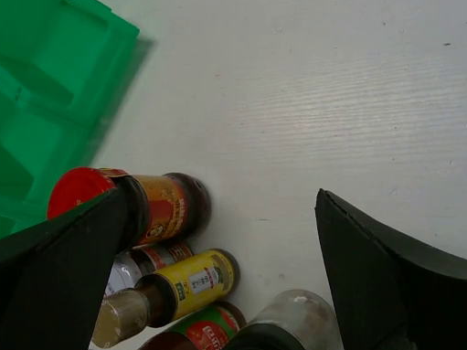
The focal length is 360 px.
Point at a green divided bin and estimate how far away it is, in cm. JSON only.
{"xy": [43, 64], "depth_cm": 47.1}
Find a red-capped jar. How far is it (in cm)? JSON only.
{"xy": [168, 206], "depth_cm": 29.4}
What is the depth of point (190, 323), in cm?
28.3
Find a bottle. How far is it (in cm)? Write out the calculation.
Position in the image: (178, 289)
Endpoints: (152, 273), (172, 320)
Size in pixels = √((172 − 152)² + (320 − 273)²) = 51 px
True size ≈ 3.4 cm
Distance from the camera = focal length × true size / size in pixels = 360 × 3.4 / 51 = 24.0 cm
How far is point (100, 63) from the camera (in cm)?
37.3
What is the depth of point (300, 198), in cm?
31.8
